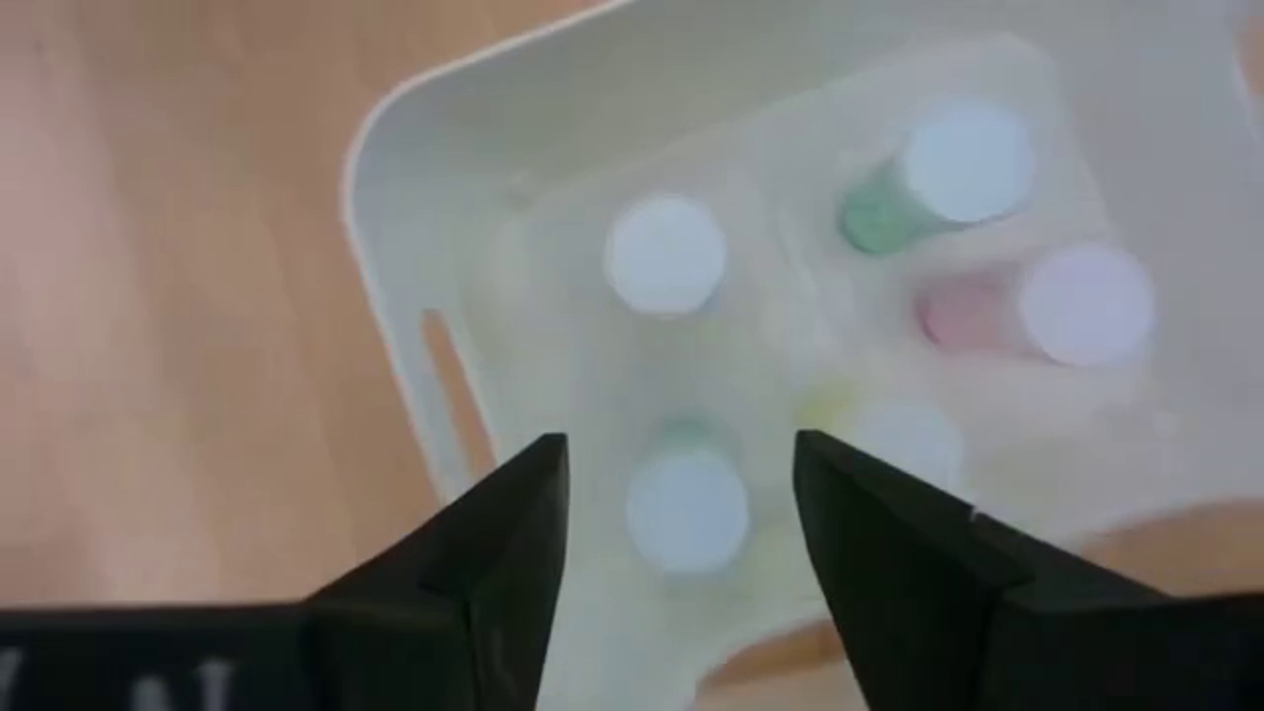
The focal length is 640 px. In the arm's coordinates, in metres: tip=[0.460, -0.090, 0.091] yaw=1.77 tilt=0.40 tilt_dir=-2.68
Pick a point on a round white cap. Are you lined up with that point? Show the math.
Round white cap: pixel (1087, 295)
Where the gripper would land: (692, 440)
Error right in the picture ≈ 0.081 m
Error up in the picture ≈ 0.031 m
Picture right, in the arm's axes = (cos(yaw), sin(yaw)) = (cos(1.77), sin(1.77)) = (-0.198, 0.980)
Picture up, in the arm's axes = (-sin(yaw), cos(yaw)) = (-0.980, -0.198)
Move = error right * picture right + error up * picture up = 0.081 * (-0.198, 0.980) + 0.031 * (-0.980, -0.198) = (-0.046, 0.073) m
New position = tip + move = (0.460, -0.090) + (-0.046, 0.073) = (0.414, -0.017) m
Length of the move = sqrt((-0.046)^2 + 0.073^2) = 0.086 m
Lined up (within 0.02 m)? 0.086 >= 0.02, so no
